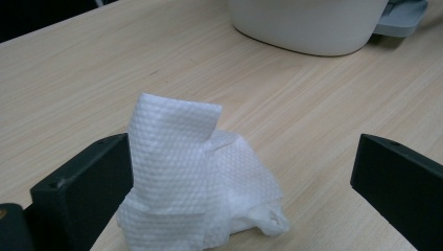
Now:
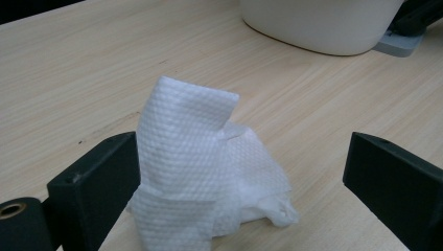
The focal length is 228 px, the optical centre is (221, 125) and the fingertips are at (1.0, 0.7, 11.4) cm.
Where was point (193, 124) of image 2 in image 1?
[177, 138]
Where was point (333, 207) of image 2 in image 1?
[326, 213]
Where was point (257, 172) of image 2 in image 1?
[247, 180]
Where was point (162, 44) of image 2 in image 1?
[153, 55]
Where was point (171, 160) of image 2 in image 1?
[157, 175]
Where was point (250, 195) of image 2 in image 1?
[239, 204]
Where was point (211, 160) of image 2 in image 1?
[198, 172]
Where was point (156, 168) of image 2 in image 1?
[142, 184]
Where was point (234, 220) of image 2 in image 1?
[224, 231]
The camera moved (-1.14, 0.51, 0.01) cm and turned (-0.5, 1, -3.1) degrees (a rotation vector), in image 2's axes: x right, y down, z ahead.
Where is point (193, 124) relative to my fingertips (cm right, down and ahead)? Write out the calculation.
Same point in image 1: (177, 138)
Lens distortion: small
Without the rotation = (177, 138) rotated by (0.5, -1, 3.1) degrees = (172, 134)
Disparity in x = 172 - 193 = -21 px
Pixels from centre = 172 - 221 = -49 px
Depth = (focal length · move right - pixels from centre · move ahead) / disparity = (228 · (-1.14) - (-49) · 0.01) / (-21) = (-259.92 - (-0.49)) / (-21) = -259.43 / (-21) = 12.4 cm
Right of the camera = (x - centre x) · depth / focal length = (193 - 221) · 12.4 / 228 = -1.5 cm
Down from the camera = (y - centre y) · depth / focal length = (124 - 125) · 12.4 / 228 = -0.1 cm
Offset = (right, down, depth) - fingertips = (-1.5, -0.1, 12.4) - (1.0, 0.7, 11.4) = (-2.5, -0.8, 1.0) cm
Between the fingers? maybe
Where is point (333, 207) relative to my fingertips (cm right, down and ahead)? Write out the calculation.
Same point in image 1: (326, 213)
Lens distortion: small
Without the rotation = (326, 213) rotated by (0.5, -1, 3.1) degrees = (316, 215)
Disparity in x = 316 - 333 = -17 px
Pixels from centre = 316 - 221 = 95 px
Depth = (focal length · move right - pixels from centre · move ahead) / disparity = (228 · (-1.14) - 95 · 0.01) / (-17) = (-259.92 - 0.95) / (-17) = -260.87 / (-17) = 15.3 cm
Right of the camera = (x - centre x) · depth / focal length = (333 - 221) · 15.3 / 228 = 7.5 cm
Down from the camera = (y - centre y) · depth / focal length = (207 - 125) · 15.3 / 228 = 5.5 cm
Offset = (right, down, depth) - fingertips = (7.5, 5.5, 15.3) - (1.0, 0.7, 11.4) = (6.5, 4.8, 3.9) cm
Between the fingers? no
